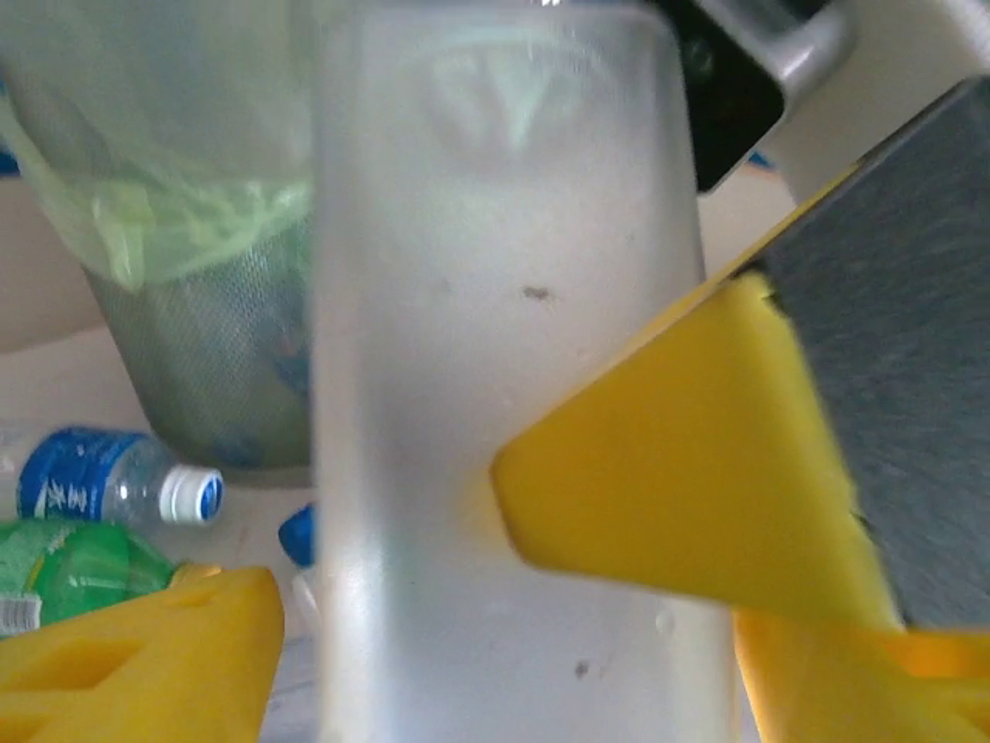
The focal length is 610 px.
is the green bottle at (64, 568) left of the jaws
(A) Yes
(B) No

(A) Yes

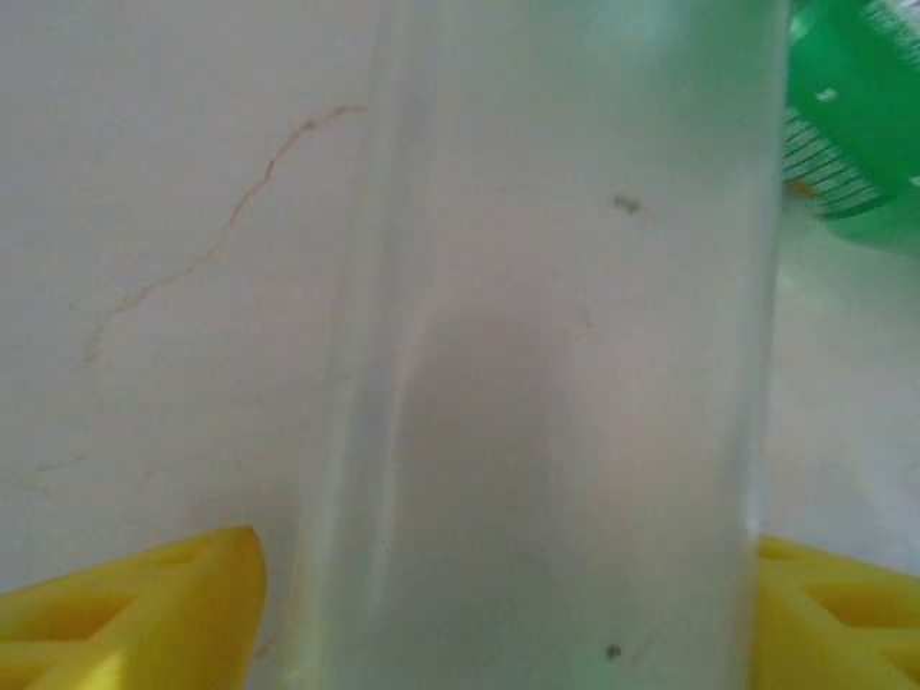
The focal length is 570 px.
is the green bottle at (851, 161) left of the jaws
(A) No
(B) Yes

(A) No

